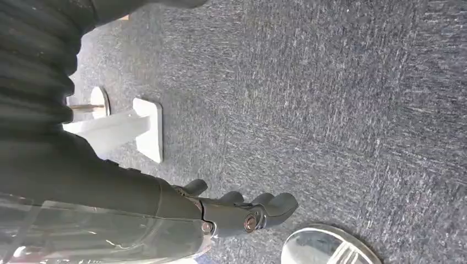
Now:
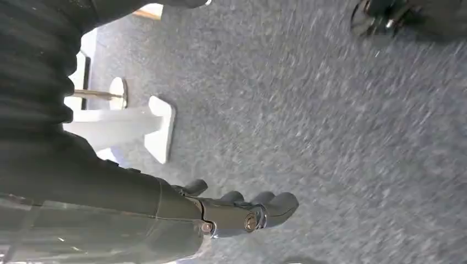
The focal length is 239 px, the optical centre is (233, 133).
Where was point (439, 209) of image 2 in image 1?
[428, 145]
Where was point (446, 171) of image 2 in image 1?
[429, 108]
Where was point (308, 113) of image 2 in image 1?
[291, 81]
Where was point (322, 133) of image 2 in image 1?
[308, 98]
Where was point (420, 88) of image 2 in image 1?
[393, 34]
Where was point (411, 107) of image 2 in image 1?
[388, 54]
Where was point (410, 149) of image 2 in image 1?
[393, 95]
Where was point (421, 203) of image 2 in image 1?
[411, 144]
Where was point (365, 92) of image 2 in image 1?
[343, 48]
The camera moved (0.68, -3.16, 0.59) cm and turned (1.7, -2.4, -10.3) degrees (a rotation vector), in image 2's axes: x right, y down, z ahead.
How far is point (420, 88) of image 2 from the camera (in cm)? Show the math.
In image 1: (393, 34)
Lens distortion: small
Without the rotation = (393, 34) rotated by (-1.7, 2.4, 10.3) degrees = (421, 71)
Parallax in y = 71 − 88 = -17 px
Pixels from centre = 71 − 133 = -62 px
Depth = (focal length × move down − pixels from centre × move ahead) / parallax = (239 × (-3.16) − (-62) × 0.59) / (-17) = (-755.24 − (-36.58)) / (-17) = -718.66 / (-17) = 42.3 cm
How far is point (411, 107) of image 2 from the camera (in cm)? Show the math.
In image 1: (388, 54)
Lens distortion: small
Without the rotation = (388, 54) rotated by (-1.7, 2.4, 10.3) degrees = (413, 90)
Parallax in y = 90 − 107 = -17 px
Pixels from centre = 90 − 133 = -43 px
Depth = (focal length × move down − pixels from centre × move ahead) / parallax = (239 × (-3.16) − (-43) × 0.59) / (-17) = (-755.24 − (-25.37)) / (-17) = -729.87 / (-17) = 42.9 cm
